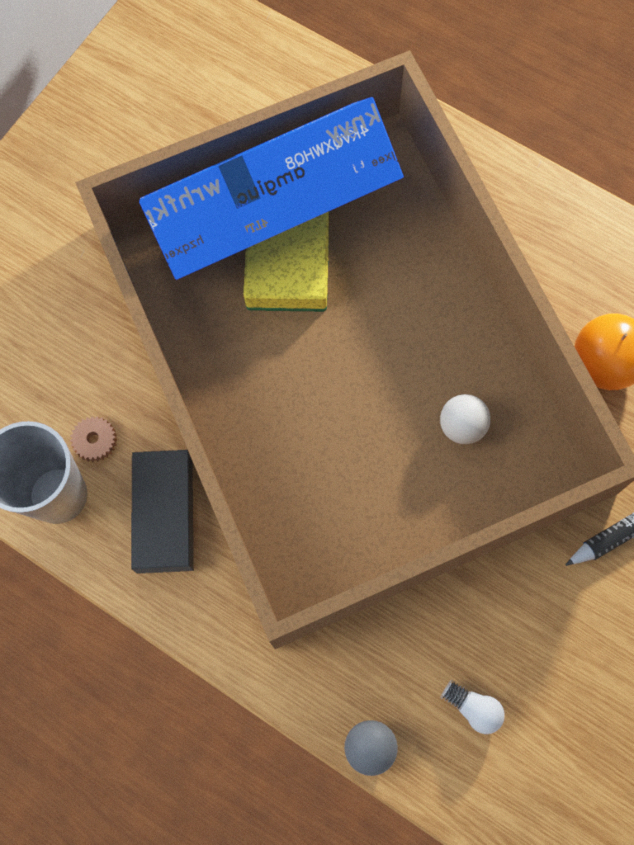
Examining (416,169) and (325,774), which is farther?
(325,774)

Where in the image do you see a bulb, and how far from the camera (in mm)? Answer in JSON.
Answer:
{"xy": [475, 708], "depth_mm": 755}

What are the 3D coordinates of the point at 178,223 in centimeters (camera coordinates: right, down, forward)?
(-10.6, -15.3, 78.7)

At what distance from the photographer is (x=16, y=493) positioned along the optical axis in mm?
795

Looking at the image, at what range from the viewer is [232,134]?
0.84 metres

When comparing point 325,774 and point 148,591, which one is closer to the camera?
point 148,591

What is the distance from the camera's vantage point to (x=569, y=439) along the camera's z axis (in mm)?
834

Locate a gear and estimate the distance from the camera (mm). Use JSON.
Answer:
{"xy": [89, 431], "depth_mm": 837}

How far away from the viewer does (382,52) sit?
75.06 inches

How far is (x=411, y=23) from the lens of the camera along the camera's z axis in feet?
6.31

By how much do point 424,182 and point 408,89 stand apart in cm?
8.1

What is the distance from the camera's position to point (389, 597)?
796mm

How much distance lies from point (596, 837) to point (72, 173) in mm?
697

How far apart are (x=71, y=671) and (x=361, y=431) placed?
942 millimetres

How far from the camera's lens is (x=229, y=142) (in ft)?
2.79

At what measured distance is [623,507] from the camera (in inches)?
32.30

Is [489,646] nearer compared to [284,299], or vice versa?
[489,646]

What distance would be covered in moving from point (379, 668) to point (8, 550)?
1.02 meters

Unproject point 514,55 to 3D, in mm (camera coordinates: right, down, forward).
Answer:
(367, -681, 1899)
